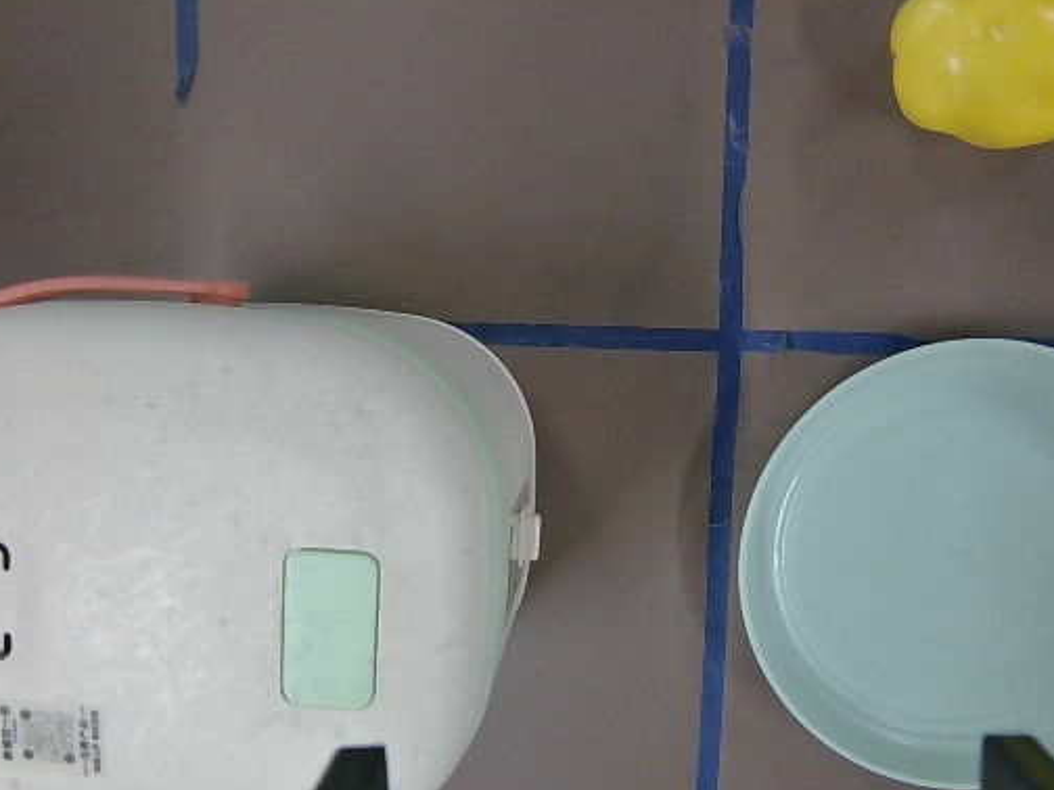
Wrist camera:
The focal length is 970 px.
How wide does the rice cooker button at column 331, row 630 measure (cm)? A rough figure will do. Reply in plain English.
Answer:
To fit around the rice cooker button at column 331, row 630, the fingers should spread 3 centimetres.
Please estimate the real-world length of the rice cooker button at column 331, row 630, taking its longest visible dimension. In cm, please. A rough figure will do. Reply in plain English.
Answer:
Tip to tip, the rice cooker button at column 331, row 630 measures about 5 centimetres.
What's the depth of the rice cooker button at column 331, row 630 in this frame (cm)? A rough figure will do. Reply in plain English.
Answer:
The range from the camera to the rice cooker button at column 331, row 630 is 27 centimetres.
